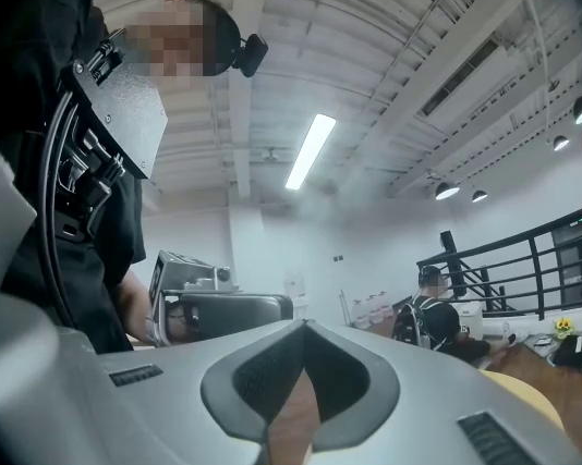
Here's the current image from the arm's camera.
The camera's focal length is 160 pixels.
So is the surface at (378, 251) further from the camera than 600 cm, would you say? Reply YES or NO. NO.
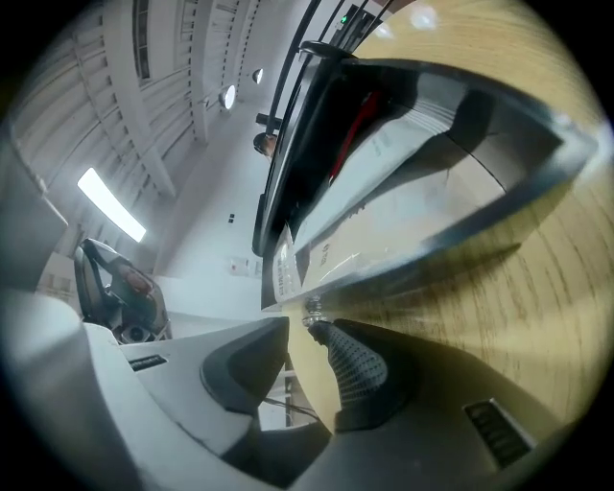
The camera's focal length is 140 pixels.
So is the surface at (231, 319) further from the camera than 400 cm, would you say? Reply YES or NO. NO.
